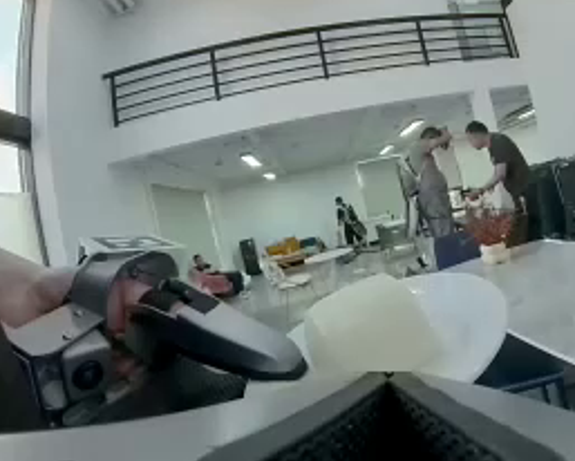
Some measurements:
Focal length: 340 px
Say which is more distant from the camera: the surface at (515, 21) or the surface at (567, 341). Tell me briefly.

The surface at (515, 21) is more distant.

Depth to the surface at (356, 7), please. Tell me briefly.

About 4.27 m.

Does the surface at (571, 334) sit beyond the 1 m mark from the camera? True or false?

false

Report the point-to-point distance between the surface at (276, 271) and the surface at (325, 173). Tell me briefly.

About 4.97 m apart.

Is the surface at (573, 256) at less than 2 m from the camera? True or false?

true

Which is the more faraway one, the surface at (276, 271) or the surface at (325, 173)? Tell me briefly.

I think the surface at (325, 173).

